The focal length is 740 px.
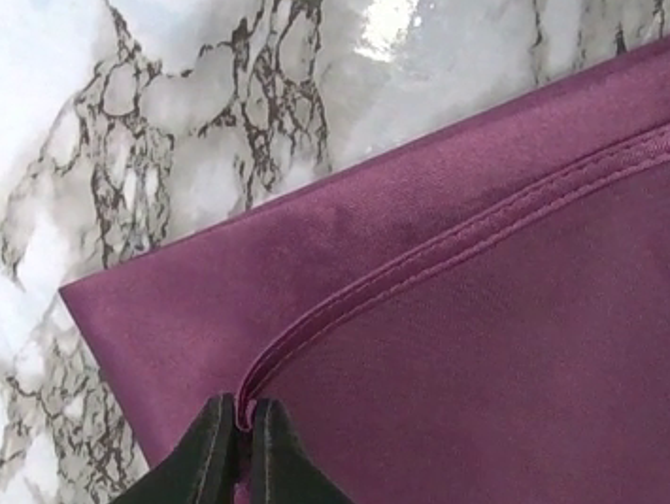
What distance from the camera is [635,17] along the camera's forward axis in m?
0.173

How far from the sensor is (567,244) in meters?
0.169

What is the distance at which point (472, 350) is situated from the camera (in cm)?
17.4

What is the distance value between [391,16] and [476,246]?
0.056 meters

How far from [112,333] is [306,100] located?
0.074 metres

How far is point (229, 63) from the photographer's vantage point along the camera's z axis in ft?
0.583

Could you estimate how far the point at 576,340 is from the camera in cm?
17.2

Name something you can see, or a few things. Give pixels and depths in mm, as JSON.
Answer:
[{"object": "napkin", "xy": [582, 336], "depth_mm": 172}]

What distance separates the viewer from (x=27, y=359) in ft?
0.611

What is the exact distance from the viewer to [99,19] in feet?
0.585

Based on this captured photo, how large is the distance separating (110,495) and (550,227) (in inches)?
5.11

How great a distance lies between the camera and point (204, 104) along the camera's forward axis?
0.587 feet

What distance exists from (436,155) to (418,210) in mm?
13

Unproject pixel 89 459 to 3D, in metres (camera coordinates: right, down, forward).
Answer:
(-0.065, 0.055, 0.188)

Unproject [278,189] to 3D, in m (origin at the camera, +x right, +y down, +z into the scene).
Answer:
(-0.014, -0.015, 0.180)
